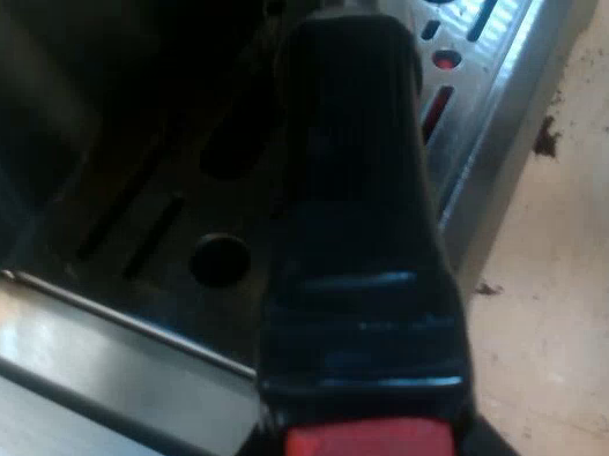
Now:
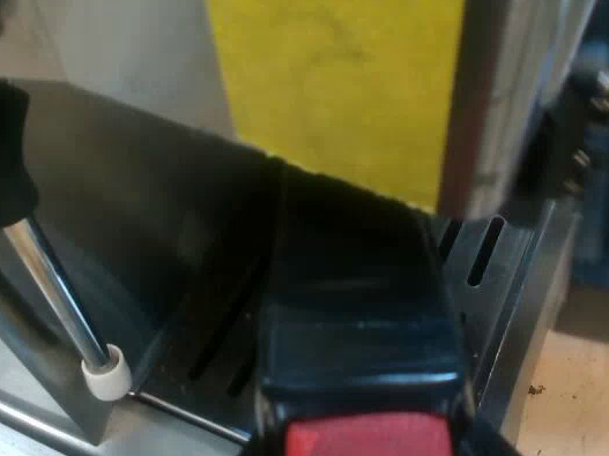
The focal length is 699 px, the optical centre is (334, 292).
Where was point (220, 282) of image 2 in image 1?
[120, 152]
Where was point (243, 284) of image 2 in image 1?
[147, 155]
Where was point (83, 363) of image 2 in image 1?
out of view
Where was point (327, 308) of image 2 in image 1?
moved
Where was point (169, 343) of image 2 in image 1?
[55, 218]
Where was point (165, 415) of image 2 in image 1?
[44, 296]
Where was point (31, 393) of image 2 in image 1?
out of view
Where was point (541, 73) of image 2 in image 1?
out of view
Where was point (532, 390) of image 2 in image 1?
[490, 291]
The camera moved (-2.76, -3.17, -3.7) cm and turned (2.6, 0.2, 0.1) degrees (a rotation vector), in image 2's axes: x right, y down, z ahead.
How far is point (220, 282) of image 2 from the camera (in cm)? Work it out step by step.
In image 1: (120, 152)
Lens distortion: small
Without the rotation = (120, 152) rotated by (-2.6, -0.2, -0.1) degrees = (119, 185)
Disparity in x = 119 - 220 = -101 px
Pixels from centre = 119 - 334 = -215 px
Depth = (focal length × move right - pixels from centre × move ahead) / disparity = (699 × (-2.76) - (-215) × (-3.7)) / (-101) = (-1929.24 - 795.5) / (-101) = -2724.74 / (-101) = 27.0 cm
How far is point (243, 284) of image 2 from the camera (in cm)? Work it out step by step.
In image 1: (147, 155)
Lens distortion: small
Without the rotation = (147, 155) rotated by (-2.6, -0.2, -0.1) degrees = (146, 188)
Disparity in x = 146 - 243 = -97 px
Pixels from centre = 146 - 334 = -188 px
Depth = (focal length × move right - pixels from centre × move ahead) / disparity = (699 × (-2.76) - (-188) × (-3.7)) / (-97) = (-1929.24 - 695.6) / (-97) = -2624.84 / (-97) = 27.1 cm
